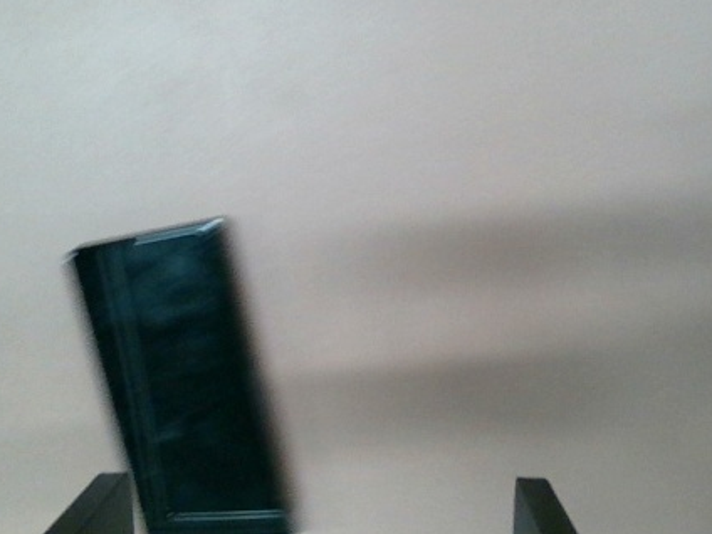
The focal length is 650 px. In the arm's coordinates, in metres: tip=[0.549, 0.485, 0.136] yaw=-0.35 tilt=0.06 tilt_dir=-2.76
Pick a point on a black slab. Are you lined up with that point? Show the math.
Black slab: at (178, 392)
Where the gripper would land: (358, 341)
Gap right in the picture ~ -0.086 m
Gap up in the picture ~ -0.025 m
Picture right, in the arm's axes = (cos(yaw), sin(yaw)) = (cos(-0.35), sin(-0.35)) = (0.939, -0.343)
Picture up, in the arm's axes = (-sin(yaw), cos(yaw)) = (0.343, 0.939)
Move = gap right * picture right + gap up * picture up = -0.086 * (0.939, -0.343) + (-0.025) * (0.343, 0.939) = (-0.089, 0.006) m
New position = tip + move = (0.549, 0.485) + (-0.089, 0.006) = (0.460, 0.491) m
Length of the move = sqrt((-0.089)**2 + 0.006**2) = 0.089 m
Lined up (within 0.02 m)? 0.089 >= 0.02, so no
